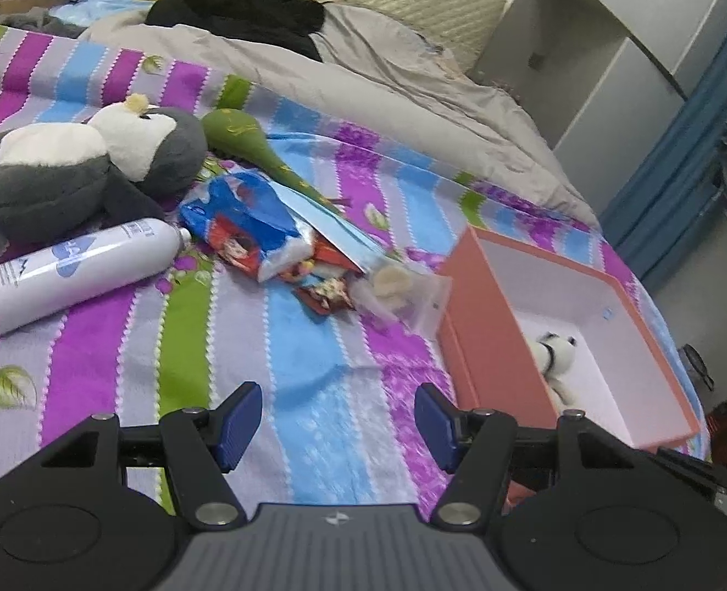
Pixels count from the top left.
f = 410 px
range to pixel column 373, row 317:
49.1 centimetres
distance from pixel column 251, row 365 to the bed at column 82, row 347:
15.8 centimetres
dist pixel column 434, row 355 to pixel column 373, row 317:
8.5 centimetres
